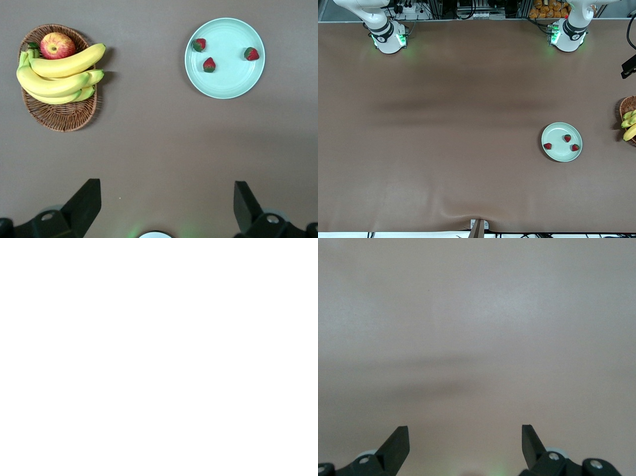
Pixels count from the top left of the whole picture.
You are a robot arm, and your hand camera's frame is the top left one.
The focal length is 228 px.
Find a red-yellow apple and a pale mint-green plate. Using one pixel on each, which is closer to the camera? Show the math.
Red-yellow apple: at (57, 45), depth ≈ 53.2 cm
Pale mint-green plate: at (227, 81), depth ≈ 59.3 cm
Depths: 53.2 < 59.3
Closer to the camera: red-yellow apple
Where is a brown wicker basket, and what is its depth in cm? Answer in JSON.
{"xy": [60, 117], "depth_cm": 62.9}
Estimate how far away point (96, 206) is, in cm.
14.4
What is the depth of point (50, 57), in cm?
53.7
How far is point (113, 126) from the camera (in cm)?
64.1
